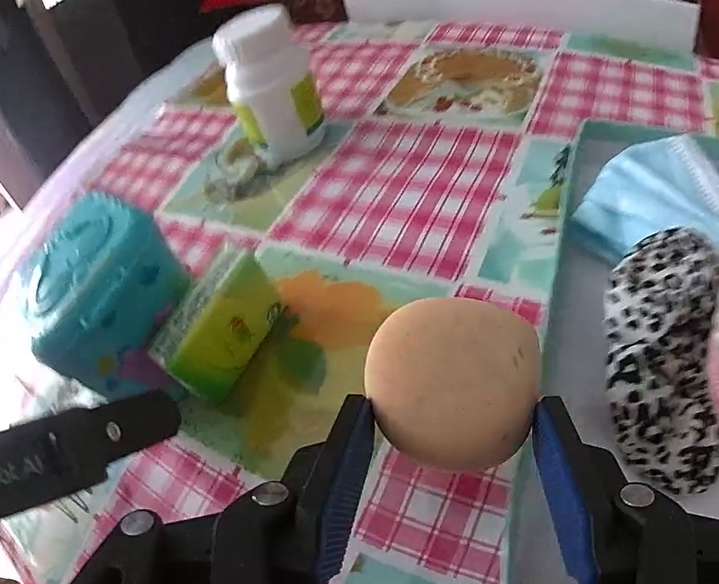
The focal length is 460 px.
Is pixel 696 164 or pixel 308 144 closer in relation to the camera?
pixel 696 164

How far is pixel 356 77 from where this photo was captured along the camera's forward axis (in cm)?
37.2

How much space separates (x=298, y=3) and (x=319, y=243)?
0.612m

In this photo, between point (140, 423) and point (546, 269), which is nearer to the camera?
point (140, 423)

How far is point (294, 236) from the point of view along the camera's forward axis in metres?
0.269

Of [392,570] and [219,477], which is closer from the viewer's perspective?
[392,570]

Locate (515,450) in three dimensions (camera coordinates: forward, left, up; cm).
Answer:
(11.4, -4.1, -4.3)

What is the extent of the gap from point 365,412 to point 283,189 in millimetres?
219

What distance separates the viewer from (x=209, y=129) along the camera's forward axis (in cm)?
38.5

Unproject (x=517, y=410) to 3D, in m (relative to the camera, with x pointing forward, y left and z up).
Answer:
(0.109, -0.039, -0.030)

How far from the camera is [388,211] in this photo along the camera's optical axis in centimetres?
25.9

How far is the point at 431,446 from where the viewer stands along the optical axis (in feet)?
0.365

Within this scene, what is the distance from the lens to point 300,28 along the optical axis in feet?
1.585

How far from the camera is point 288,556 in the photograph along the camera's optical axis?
0.068 meters

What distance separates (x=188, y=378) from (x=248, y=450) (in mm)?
42

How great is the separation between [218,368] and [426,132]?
20.4 centimetres

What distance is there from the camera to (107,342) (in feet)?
0.562

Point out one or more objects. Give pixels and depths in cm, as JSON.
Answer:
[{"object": "tan round sponge", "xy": [452, 379], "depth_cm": 11.1}, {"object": "teal plastic box", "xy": [95, 290], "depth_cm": 16.3}, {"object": "blue face mask", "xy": [649, 200], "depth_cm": 16.6}, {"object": "white pill bottle", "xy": [270, 88], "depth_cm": 27.4}, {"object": "leopard-print scrunchie", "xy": [664, 394], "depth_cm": 12.6}]
